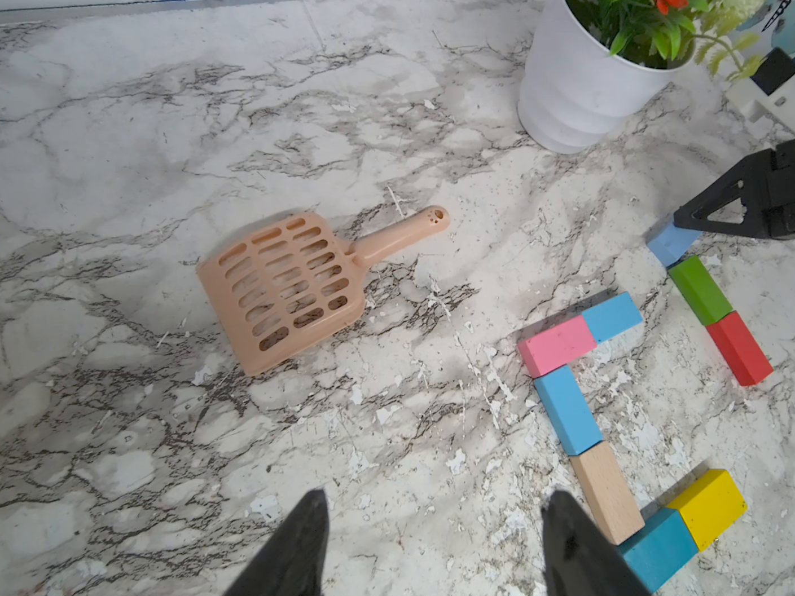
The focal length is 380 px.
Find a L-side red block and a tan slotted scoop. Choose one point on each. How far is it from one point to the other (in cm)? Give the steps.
L-side red block: pixel (739, 348), depth ≈ 35.3 cm
Tan slotted scoop: pixel (284, 285), depth ≈ 26.3 cm
Difference across the image ≈ 39.1 cm
Depth difference = 35.3 − 26.3 = 9.0 cm
Total distance = √(difference across the image² + depth difference²) = √(39.1² + 9.0²) = 40.1 cm
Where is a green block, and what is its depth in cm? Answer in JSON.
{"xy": [690, 275], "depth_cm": 36.8}
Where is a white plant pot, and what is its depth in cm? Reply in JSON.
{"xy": [584, 89], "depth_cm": 31.7}
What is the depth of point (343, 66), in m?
0.369
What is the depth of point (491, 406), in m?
0.293
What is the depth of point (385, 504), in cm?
25.4
